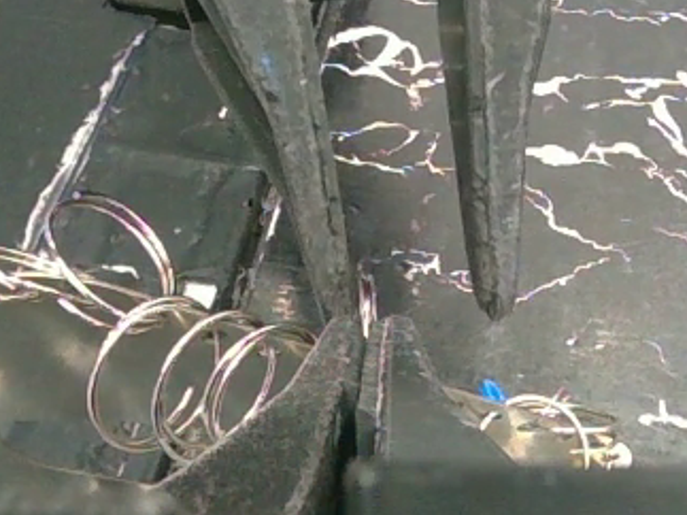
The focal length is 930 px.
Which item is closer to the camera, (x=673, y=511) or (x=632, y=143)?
(x=673, y=511)

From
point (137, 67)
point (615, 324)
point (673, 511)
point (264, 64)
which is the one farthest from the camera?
point (137, 67)

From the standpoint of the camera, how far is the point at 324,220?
15.4cm

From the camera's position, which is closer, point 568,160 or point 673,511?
point 673,511

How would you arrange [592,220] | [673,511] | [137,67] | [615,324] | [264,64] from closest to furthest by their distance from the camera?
[673,511] < [264,64] < [615,324] < [592,220] < [137,67]

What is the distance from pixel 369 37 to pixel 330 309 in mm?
216

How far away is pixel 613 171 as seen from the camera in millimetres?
316

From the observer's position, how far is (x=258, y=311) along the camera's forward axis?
292mm

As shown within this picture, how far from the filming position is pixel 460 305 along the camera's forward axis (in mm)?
289

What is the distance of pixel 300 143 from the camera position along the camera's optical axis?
14.9 centimetres

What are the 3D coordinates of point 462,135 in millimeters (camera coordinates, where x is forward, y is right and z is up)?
(161, 21, 22)

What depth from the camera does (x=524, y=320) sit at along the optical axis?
28.6 cm

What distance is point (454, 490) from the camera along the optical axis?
0.034 metres

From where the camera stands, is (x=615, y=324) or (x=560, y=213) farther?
(x=560, y=213)

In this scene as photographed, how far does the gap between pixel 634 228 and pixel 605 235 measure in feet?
0.035

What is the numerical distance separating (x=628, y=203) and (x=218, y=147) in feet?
0.474

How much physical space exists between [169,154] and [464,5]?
0.655 feet

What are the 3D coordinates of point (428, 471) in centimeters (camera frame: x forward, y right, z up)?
(3.5, 0.3, -0.8)

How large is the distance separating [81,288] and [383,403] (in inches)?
8.13

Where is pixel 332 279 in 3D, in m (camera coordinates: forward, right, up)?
(0.157, -0.001, -0.004)

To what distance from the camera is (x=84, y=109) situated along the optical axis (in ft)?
1.105

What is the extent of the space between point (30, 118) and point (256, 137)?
179 millimetres

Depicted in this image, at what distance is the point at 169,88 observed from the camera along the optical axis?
0.346 meters
